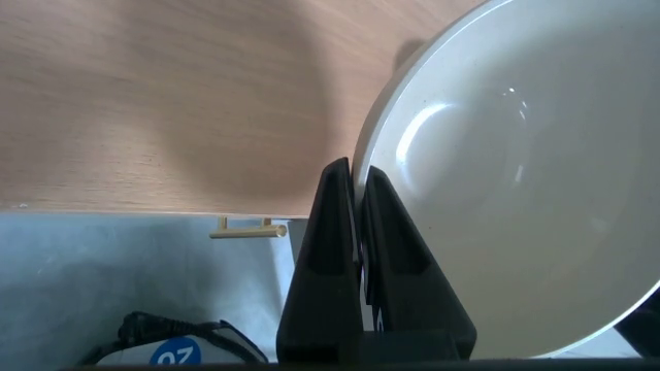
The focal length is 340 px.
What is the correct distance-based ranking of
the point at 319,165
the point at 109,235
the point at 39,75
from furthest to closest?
the point at 109,235 → the point at 319,165 → the point at 39,75

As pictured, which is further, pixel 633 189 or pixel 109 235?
pixel 109 235

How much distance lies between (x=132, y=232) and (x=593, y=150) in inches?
33.10

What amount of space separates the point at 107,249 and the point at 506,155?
81.4 cm

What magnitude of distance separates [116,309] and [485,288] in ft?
2.70

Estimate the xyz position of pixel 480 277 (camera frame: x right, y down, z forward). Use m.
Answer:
(0.079, 0.046, 0.175)

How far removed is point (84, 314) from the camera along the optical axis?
2.308ft

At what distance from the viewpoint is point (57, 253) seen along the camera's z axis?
26.48 inches

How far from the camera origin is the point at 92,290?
715 mm

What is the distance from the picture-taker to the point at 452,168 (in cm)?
17.8

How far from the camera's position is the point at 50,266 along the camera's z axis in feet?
2.18

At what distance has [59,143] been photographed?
0.14 metres

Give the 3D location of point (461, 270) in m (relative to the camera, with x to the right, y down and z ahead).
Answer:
(0.069, 0.042, 0.176)

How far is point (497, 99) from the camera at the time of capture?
0.551 ft

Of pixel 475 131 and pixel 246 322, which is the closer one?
pixel 475 131

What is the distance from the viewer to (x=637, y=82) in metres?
0.15

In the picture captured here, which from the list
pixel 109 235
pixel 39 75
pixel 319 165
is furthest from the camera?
pixel 109 235

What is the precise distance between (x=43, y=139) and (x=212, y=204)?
75 mm

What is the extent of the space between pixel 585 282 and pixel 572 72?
0.343ft

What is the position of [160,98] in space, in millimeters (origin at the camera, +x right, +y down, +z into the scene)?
(-81, -44, 161)

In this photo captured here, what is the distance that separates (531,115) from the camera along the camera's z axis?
17.4 centimetres

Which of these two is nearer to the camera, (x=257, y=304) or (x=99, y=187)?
(x=99, y=187)

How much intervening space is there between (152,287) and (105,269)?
11.0 cm
